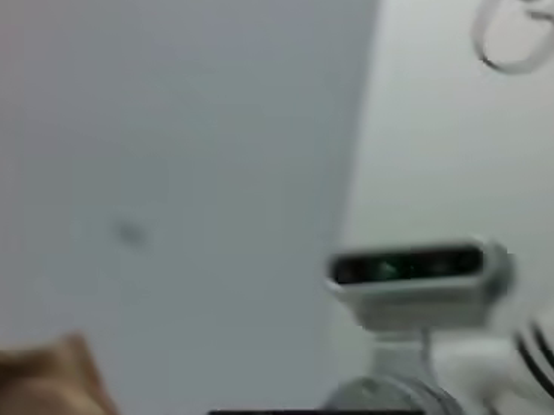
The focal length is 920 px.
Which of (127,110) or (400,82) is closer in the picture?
(127,110)

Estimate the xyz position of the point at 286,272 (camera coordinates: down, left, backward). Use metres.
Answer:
(0.060, -0.008, -0.854)

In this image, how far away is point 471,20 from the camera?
5.955 ft

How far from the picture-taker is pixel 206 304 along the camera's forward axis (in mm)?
858

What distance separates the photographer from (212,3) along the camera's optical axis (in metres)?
0.890

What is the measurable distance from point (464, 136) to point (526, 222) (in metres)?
0.200

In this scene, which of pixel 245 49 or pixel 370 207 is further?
pixel 370 207

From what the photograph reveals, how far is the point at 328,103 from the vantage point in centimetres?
86.6

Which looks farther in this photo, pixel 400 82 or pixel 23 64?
pixel 400 82

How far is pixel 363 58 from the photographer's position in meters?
0.868

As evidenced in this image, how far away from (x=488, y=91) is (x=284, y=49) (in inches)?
39.93

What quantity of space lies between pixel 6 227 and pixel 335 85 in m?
0.347

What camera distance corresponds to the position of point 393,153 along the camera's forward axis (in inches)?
71.65

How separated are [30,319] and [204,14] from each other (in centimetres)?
34.0

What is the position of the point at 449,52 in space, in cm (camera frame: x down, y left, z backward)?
(-29.9, -32.9, -181.6)

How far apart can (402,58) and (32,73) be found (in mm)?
1053

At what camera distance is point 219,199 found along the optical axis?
867 mm

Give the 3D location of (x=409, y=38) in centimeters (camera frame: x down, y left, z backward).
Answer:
(-32.8, -25.6, -182.6)

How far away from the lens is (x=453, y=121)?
1.811 m

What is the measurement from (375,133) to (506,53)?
278mm

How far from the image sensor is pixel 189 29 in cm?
89.0
